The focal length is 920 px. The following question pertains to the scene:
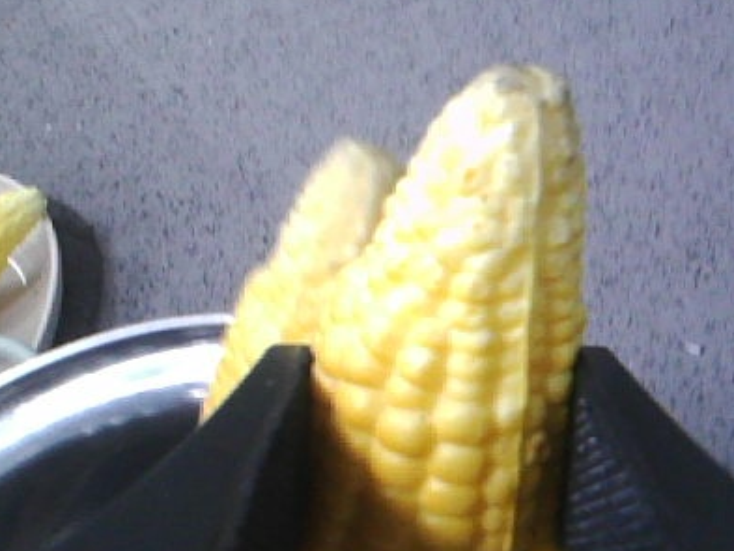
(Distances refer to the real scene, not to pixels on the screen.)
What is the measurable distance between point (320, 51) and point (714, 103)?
0.205 meters

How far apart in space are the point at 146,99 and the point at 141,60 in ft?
0.113

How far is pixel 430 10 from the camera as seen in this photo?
465 mm

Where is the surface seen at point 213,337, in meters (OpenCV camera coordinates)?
(-0.039, 0.015, 0.243)

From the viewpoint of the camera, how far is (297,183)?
0.435 m

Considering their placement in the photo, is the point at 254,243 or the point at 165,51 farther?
the point at 165,51

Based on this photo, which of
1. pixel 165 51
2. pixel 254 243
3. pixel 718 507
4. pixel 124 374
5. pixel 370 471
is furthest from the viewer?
pixel 165 51

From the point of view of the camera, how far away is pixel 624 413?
9.6 centimetres

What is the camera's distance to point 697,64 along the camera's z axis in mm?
387

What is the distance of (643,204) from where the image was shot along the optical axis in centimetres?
36.5

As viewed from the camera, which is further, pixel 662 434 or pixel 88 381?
pixel 88 381

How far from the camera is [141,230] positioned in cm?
45.5

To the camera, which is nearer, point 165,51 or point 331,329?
point 331,329

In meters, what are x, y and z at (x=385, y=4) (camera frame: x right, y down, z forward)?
(0.009, -0.144, 0.479)

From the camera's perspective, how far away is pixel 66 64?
0.546 m

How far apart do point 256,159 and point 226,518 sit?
38.3 centimetres

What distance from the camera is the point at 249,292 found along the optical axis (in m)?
0.163

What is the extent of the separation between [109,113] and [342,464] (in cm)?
43.7

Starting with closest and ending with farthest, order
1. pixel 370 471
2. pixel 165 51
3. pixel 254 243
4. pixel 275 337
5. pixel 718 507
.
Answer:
1. pixel 718 507
2. pixel 370 471
3. pixel 275 337
4. pixel 254 243
5. pixel 165 51

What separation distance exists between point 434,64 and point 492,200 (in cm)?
36.1

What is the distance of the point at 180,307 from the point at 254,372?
32.1 cm

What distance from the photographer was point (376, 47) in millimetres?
465

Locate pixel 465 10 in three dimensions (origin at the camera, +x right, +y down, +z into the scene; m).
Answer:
(0.050, -0.135, 0.455)
